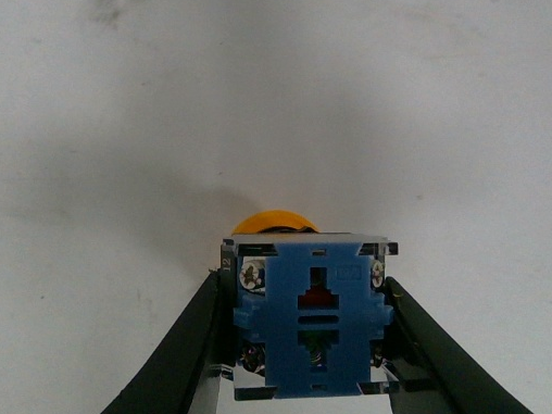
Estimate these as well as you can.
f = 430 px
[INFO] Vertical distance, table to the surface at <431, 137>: 0.00m.
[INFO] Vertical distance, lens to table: 0.18m.
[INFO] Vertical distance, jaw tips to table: 0.07m.
